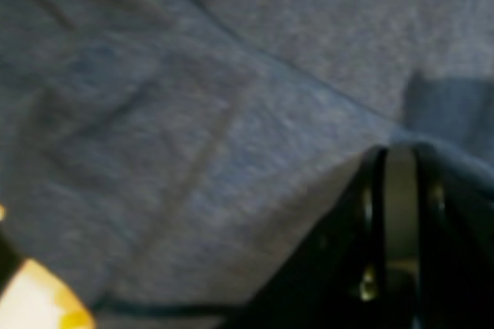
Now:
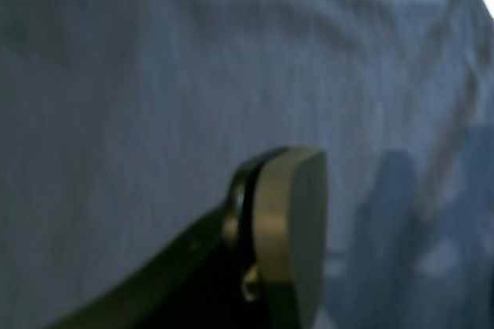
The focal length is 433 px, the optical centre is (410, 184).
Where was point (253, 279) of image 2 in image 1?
on the gripper
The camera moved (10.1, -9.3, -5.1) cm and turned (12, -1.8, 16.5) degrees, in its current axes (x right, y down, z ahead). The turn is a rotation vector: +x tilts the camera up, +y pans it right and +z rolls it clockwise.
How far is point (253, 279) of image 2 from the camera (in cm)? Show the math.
Match in image 1: it moves with the camera, so can't triangulate
Depth by eye ≈ 8.4 cm
